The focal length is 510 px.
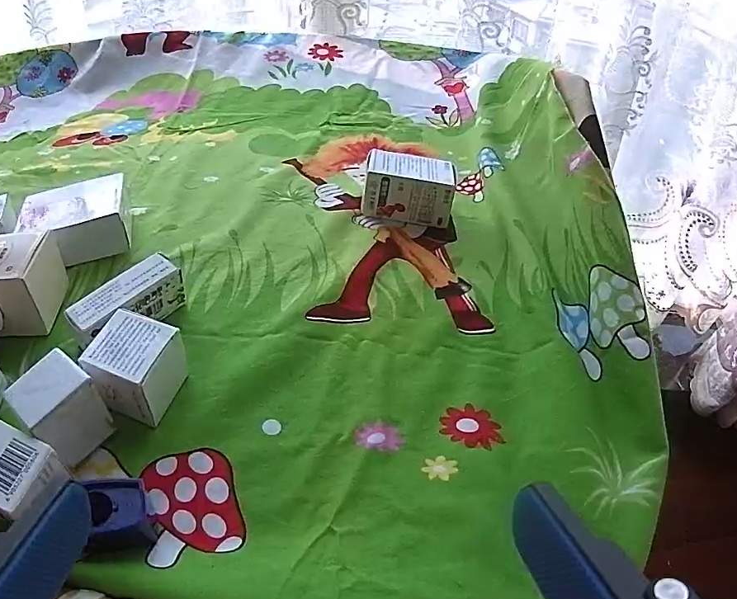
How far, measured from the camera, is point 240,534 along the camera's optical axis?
8.41 inches

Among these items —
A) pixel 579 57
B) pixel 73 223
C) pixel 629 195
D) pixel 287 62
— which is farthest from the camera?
pixel 629 195

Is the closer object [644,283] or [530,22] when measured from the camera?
[530,22]

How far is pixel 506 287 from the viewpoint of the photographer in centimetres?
35.4

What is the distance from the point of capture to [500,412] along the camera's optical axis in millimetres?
278

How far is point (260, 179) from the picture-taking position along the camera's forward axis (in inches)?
16.78

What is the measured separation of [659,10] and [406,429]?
680 millimetres

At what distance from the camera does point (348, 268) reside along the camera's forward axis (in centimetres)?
34.8

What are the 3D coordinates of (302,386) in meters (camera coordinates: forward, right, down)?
(0.278, -0.036, 0.048)

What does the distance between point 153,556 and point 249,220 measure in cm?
26.0

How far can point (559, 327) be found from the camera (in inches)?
12.14

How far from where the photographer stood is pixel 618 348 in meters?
0.290

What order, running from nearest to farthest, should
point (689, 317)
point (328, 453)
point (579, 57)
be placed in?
point (328, 453) → point (579, 57) → point (689, 317)

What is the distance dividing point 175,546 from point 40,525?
14.8cm

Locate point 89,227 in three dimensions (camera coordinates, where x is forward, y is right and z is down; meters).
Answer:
(0.316, -0.193, -0.054)

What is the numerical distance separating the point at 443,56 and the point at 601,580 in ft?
2.114

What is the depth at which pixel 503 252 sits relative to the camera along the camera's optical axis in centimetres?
37.6

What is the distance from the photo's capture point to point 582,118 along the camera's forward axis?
350 millimetres

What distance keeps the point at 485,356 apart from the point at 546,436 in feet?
0.214

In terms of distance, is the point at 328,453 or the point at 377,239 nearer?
the point at 328,453

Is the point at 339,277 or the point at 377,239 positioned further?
the point at 377,239

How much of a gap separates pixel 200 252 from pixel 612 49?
0.633m

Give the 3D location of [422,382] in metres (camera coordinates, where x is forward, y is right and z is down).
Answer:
(0.289, 0.032, 0.047)
